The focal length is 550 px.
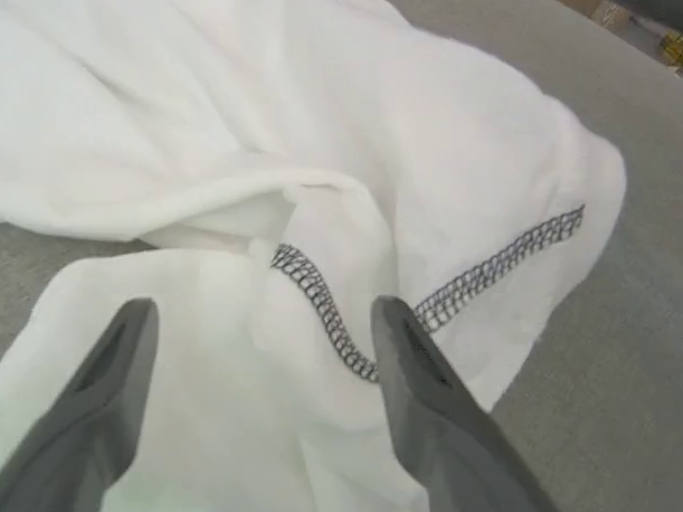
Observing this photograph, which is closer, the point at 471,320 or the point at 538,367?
the point at 471,320

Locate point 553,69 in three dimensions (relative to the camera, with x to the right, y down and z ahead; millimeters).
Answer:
(139, -123, 369)

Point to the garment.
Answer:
[157, 138]

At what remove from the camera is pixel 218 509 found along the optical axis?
148mm

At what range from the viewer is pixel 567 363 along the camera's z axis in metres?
0.229

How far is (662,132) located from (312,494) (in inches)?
12.79

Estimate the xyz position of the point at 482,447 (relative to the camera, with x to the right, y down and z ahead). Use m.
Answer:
(0.018, 0.024, 0.073)

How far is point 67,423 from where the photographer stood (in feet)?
0.231

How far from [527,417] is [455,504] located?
15.1 cm

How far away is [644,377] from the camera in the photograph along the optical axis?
23.9cm

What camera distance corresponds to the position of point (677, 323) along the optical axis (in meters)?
0.263

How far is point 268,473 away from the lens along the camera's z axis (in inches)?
6.25

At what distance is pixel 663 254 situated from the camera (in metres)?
0.286

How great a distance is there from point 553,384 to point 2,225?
8.22 inches

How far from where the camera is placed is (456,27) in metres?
0.364

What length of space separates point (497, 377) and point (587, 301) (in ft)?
0.382

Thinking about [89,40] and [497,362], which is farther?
[89,40]
